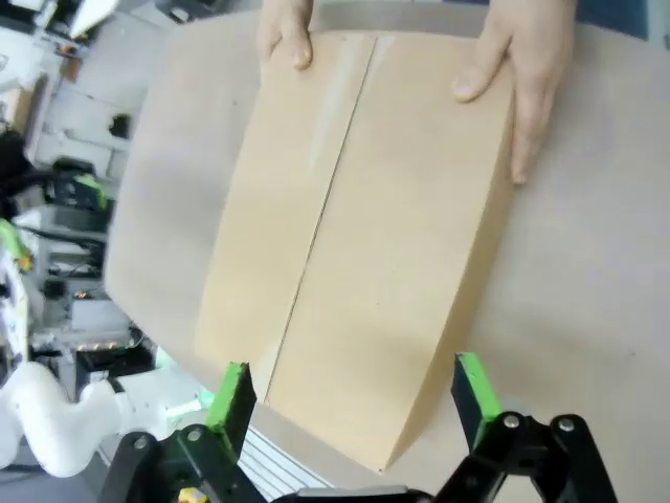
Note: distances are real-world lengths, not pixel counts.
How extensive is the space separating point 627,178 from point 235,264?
381mm

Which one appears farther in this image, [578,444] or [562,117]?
[562,117]

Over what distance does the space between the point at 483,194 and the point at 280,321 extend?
0.198m

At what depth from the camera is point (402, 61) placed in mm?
275

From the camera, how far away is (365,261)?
287 mm

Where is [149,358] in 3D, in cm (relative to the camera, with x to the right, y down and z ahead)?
(-108.7, 58.3, 198.8)

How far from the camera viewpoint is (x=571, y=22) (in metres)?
0.218

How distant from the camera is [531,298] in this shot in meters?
0.311

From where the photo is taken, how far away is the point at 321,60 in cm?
31.6

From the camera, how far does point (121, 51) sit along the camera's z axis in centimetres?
258.1

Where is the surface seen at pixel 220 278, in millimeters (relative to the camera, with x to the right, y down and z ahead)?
(-116, 19, 372)

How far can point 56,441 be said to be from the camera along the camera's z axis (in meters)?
0.424

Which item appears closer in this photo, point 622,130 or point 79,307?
point 622,130

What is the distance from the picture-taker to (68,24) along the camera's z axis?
9.857 feet

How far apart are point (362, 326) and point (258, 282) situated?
0.112 metres

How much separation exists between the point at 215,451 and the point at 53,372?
4.286m

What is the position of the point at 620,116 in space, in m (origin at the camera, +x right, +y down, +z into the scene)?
(0.265, -0.132, 0.265)

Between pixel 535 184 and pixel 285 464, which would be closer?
pixel 535 184

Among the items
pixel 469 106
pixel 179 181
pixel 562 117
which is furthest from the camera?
pixel 179 181

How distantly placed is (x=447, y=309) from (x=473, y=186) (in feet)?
0.287

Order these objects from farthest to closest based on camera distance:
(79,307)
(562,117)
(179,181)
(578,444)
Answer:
(79,307) → (179,181) → (562,117) → (578,444)

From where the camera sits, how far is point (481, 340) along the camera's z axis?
332mm

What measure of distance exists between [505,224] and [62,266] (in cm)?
209.7
